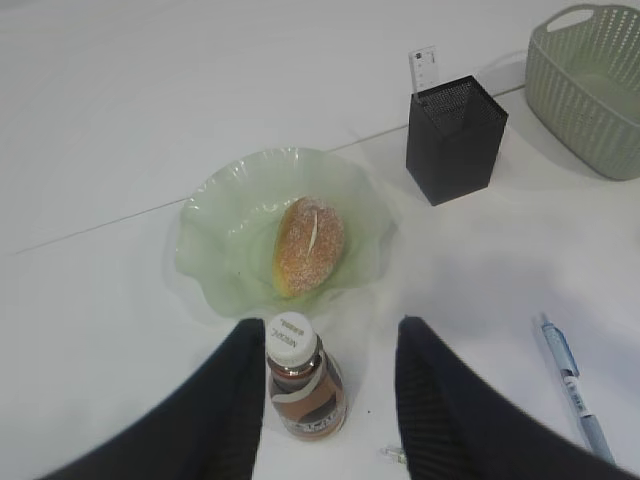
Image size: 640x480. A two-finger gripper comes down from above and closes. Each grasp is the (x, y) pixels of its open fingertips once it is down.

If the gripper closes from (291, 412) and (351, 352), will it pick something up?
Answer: No

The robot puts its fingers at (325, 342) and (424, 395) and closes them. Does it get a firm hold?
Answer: No

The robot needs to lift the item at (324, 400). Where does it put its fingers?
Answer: [[258, 382], [342, 349]]

